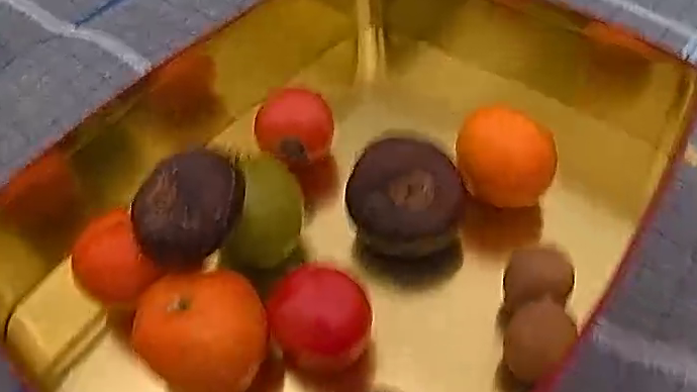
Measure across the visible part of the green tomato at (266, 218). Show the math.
Actual span ≈ 3.7 cm
Endpoints: (257, 269), (277, 159)
Span in pixels = √((277 - 257)² + (269 - 159)²) = 112 px
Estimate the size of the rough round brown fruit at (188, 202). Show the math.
Actual span ≈ 3.7 cm
Endpoints: (153, 260), (219, 153)
Span in pixels = √((219 - 153)² + (260 - 153)²) = 126 px
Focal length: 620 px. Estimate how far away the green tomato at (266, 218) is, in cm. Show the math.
Distance = focal length · actual span / span in pixels = 620 · 3.7 / 112 = 20.5 cm
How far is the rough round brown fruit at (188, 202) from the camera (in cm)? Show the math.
Distance = focal length · actual span / span in pixels = 620 · 3.7 / 126 = 18.2 cm
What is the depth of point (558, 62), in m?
0.259
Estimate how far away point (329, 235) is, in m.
0.230
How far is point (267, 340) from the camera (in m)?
0.182
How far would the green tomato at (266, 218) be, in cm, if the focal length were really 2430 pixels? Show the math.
Distance = focal length · actual span / span in pixels = 2430 · 3.7 / 112 = 80.3 cm
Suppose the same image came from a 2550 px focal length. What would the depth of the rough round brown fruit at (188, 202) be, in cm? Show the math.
Distance = focal length · actual span / span in pixels = 2550 · 3.7 / 126 = 74.9 cm
